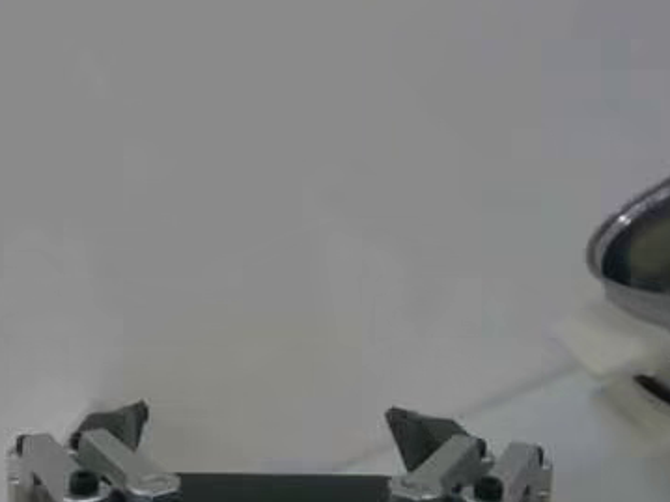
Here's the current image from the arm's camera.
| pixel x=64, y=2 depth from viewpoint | 645 millimetres. |
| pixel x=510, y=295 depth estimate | 723 millimetres. |
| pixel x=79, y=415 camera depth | 690 millimetres. |
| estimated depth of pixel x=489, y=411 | 728 millimetres. |
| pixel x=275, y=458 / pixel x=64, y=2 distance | 574 millimetres. |
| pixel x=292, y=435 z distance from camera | 730 millimetres. |
